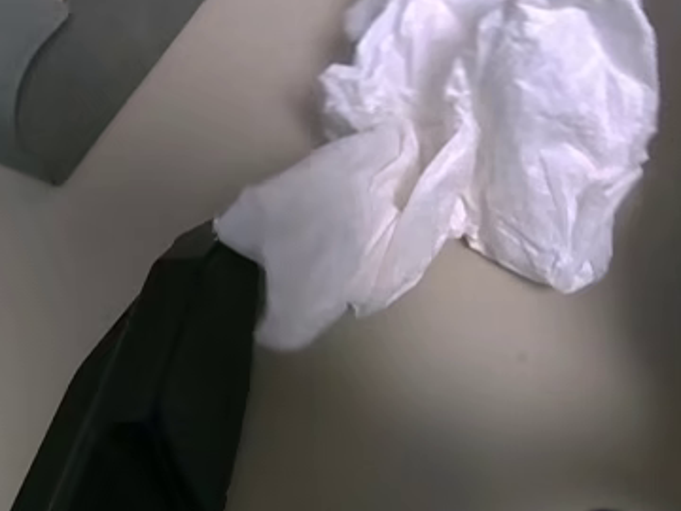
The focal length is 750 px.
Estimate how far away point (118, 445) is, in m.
0.08
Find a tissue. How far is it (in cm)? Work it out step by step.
Position in the image: (492, 108)
Edges: (325, 71), (610, 251)
Apparent size = √((610 - 325)² + (251 - 71)²) = 337 px
Physical size ≈ 5.7 cm
Distance = focal length × physical size / apparent size = 750 × 5.7 / 337 = 12.7 cm
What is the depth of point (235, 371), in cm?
10.5
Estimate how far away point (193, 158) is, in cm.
13.1
